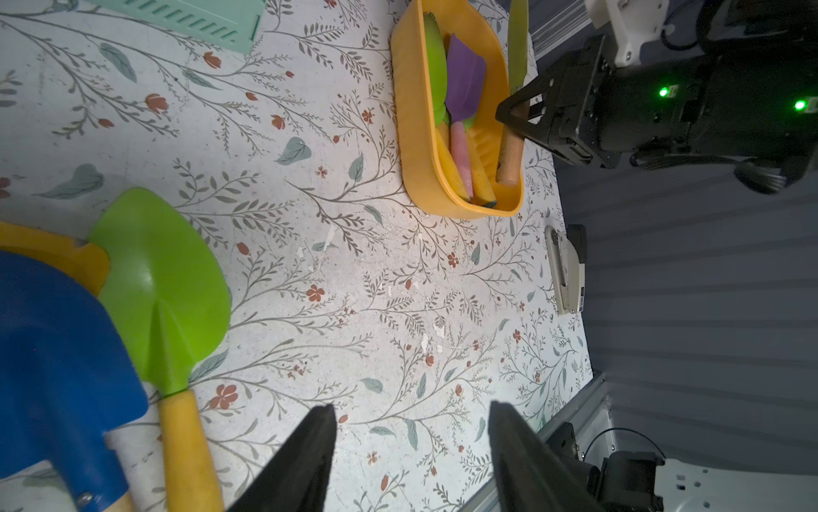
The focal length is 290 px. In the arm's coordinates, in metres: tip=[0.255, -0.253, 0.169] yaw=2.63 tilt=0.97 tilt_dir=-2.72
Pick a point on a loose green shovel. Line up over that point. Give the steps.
Loose green shovel: pixel (163, 288)
Spot straight below the gripper: (269, 374)
Offset right in the picture ≈ -0.066 m
Offset up in the picture ≈ 0.051 m
Picture right, in the arm's axes = (cos(yaw), sin(yaw)) = (cos(2.63), sin(2.63)) = (-0.872, 0.490)
Picture up, in the arm's axes = (-sin(yaw), cos(yaw)) = (-0.490, -0.872)
Move = offset right × picture right + offset up × picture up = -0.066 × (-0.872, 0.490) + 0.051 × (-0.490, -0.872) = (0.033, -0.077) m
Target = tip + move = (0.255, -0.253) + (0.033, -0.077) = (0.288, -0.330) m
Distance to move = √(0.033² + (-0.077)²) = 0.084 m
Lined up already (within 0.02 m)? 0.084 ≥ 0.02, so no
